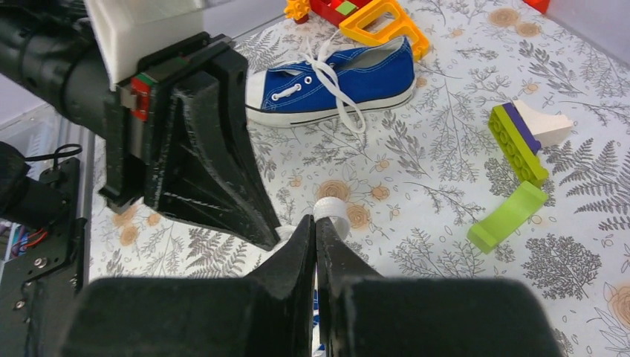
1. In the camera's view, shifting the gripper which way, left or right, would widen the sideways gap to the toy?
left
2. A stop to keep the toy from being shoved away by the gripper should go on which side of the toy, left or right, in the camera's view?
right
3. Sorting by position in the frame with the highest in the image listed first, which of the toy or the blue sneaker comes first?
the blue sneaker
